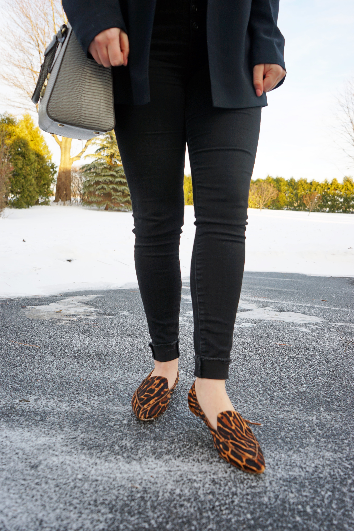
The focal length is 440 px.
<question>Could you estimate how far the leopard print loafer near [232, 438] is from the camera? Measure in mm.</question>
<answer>882</answer>
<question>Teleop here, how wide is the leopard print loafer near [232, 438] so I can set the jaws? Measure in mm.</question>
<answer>88</answer>
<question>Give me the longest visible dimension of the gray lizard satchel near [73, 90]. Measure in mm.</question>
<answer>272</answer>
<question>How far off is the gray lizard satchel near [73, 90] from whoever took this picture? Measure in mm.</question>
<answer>1021</answer>
